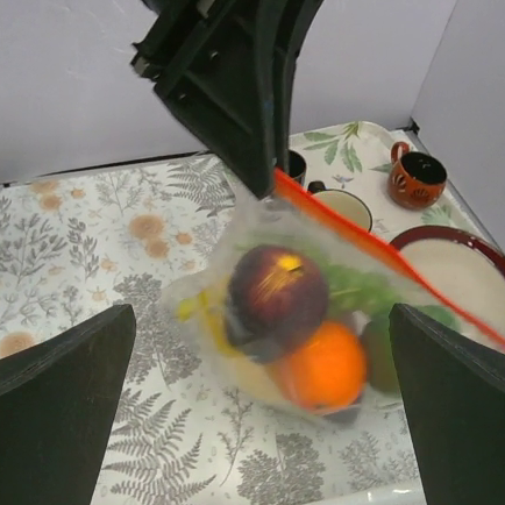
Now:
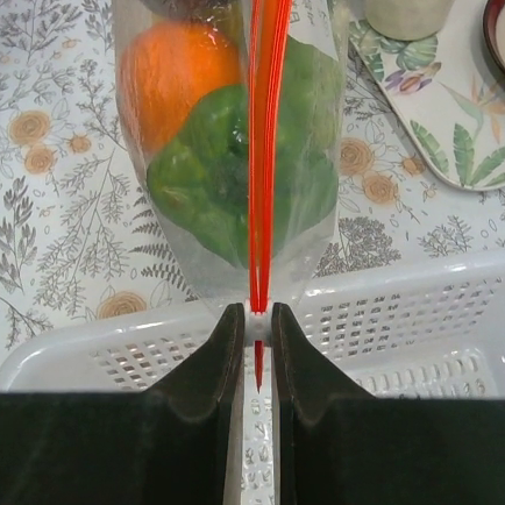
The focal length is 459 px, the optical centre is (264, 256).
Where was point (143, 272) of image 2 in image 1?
[112, 489]
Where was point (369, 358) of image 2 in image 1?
out of view
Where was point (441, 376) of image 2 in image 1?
out of view
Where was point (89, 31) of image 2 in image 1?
[72, 261]
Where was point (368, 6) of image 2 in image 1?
hidden
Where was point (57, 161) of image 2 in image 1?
hidden
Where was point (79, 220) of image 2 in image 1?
hidden
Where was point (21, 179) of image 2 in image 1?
hidden
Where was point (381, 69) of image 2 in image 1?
hidden
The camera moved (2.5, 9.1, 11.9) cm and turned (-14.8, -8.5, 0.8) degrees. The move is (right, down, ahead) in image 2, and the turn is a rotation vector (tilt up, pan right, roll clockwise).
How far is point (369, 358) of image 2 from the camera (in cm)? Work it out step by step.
In image 1: out of view, so can't triangulate
Depth by eye ~ 33.7 cm
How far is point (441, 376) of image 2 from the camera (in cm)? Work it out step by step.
In image 1: out of view, so can't triangulate
Depth by eye ~ 33.6 cm
